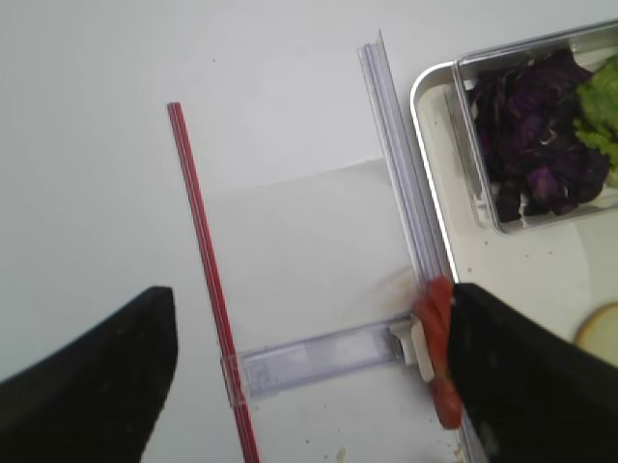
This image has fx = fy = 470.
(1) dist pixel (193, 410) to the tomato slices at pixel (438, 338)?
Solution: 7.9 inches or so.
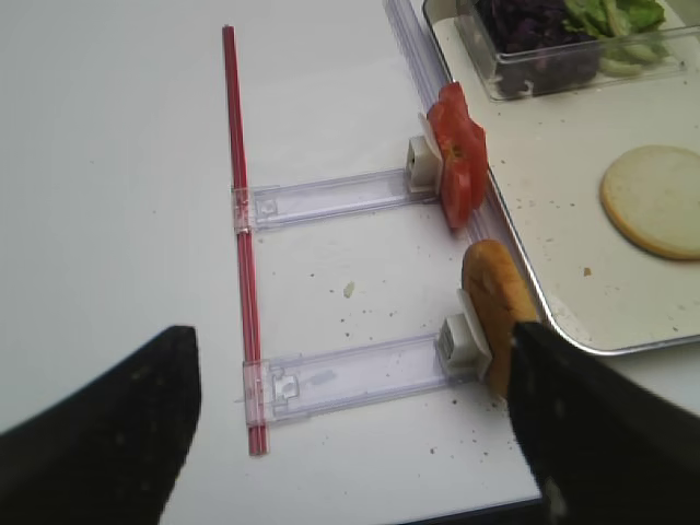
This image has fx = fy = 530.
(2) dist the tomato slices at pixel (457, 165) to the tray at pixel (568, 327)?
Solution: 4.9 inches or so.
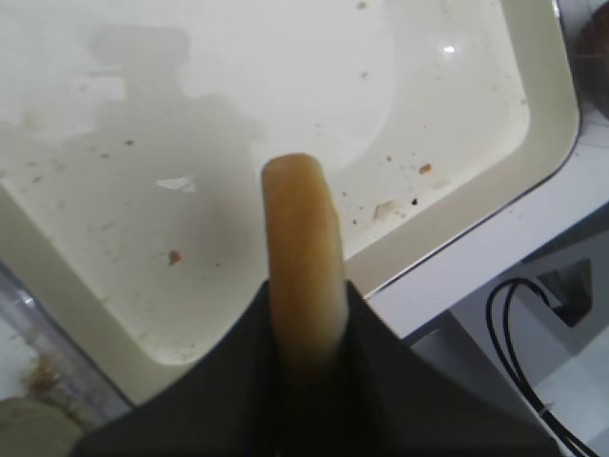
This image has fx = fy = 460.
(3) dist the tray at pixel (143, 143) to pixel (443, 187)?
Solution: 6.0 inches or so.
